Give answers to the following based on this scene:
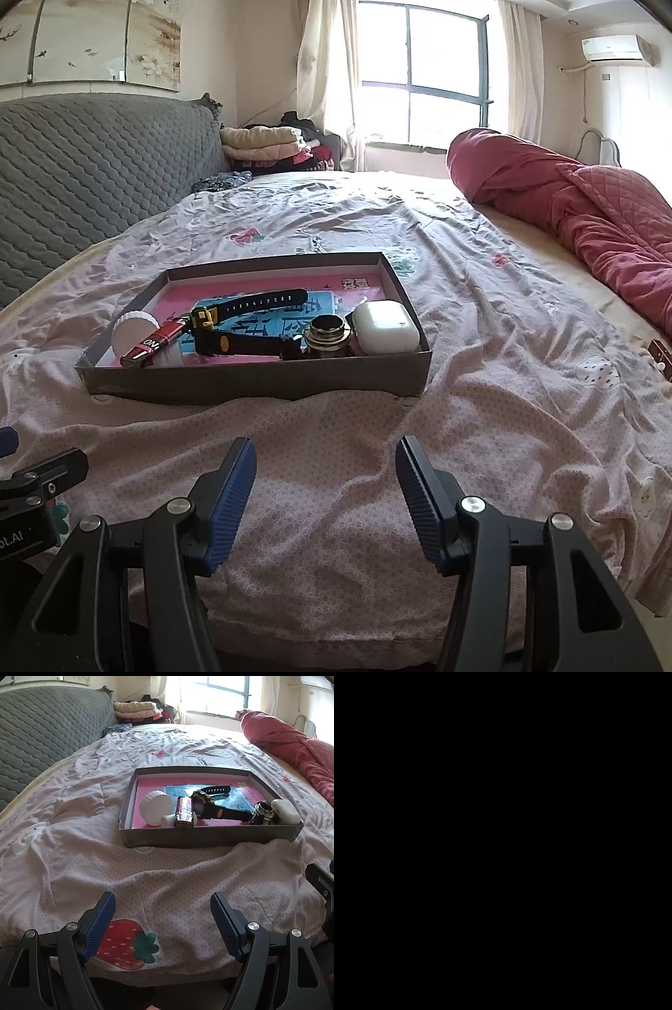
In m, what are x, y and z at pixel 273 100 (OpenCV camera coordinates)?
(-0.541, -2.125, 2.226)

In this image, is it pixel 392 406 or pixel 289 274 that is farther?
pixel 289 274

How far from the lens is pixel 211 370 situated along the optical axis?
0.211 metres

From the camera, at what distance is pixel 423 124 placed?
2911mm

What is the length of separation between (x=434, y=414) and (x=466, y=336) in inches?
4.70

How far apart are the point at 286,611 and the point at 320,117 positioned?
115.81 inches

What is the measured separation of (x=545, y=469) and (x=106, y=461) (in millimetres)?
305

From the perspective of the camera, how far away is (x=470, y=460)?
0.588ft

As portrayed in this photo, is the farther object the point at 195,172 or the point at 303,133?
the point at 303,133

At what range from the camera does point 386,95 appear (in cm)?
273.3

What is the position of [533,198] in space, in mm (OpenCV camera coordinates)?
(609, -442, 780)

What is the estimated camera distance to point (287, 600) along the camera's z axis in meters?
0.115

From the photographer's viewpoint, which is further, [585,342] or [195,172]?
[195,172]

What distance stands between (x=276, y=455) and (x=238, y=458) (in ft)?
0.319

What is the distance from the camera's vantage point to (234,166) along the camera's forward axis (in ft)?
5.766

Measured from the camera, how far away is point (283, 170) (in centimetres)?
177.8

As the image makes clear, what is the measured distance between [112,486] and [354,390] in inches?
7.44

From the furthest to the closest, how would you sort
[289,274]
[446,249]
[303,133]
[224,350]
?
[303,133]
[446,249]
[289,274]
[224,350]

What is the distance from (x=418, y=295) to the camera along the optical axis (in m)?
0.364

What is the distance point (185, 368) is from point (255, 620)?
0.566 ft

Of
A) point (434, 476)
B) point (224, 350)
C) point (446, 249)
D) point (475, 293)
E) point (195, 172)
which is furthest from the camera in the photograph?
point (195, 172)

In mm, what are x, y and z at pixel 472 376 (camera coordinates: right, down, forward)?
(108, 30, 232)

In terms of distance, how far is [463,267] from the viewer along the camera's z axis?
1.440 feet
